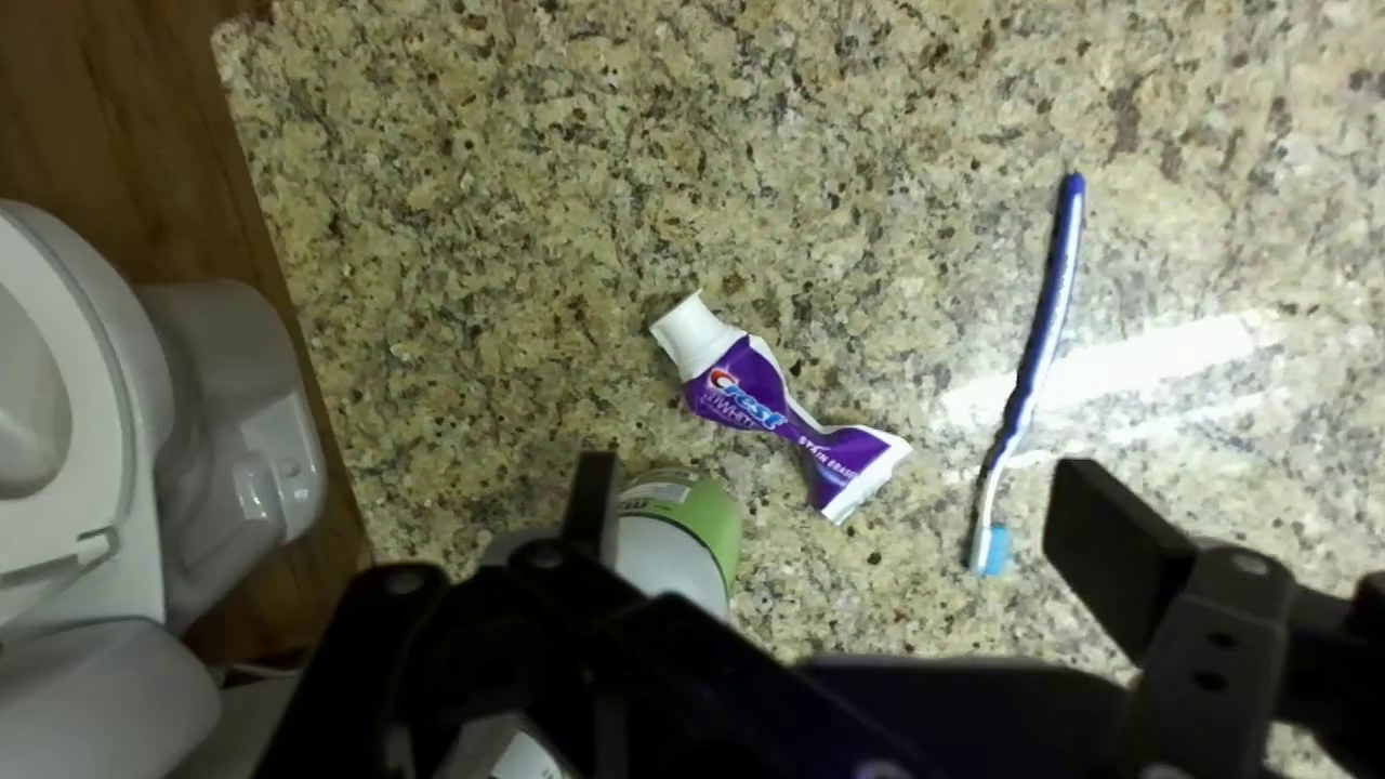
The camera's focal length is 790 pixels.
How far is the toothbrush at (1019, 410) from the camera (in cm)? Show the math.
Physical span ≈ 18.6 cm
Endpoints: (981, 575), (1075, 172)
Span in pixels = √((1075 − 981)² + (575 − 172)²) = 414 px
Depth = focal length × physical span ÷ span in pixels = 790 × 18.6 ÷ 414 = 35.5 cm
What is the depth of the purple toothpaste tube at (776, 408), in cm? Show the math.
Physical span ≈ 12.6 cm
Endpoints: (661, 317), (878, 490)
Span in pixels = √((878 − 661)² + (490 − 317)²) = 278 px
Depth = focal length × physical span ÷ span in pixels = 790 × 12.6 ÷ 278 = 35.8 cm
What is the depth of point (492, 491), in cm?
41.0
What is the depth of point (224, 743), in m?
1.017
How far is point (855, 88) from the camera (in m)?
0.362
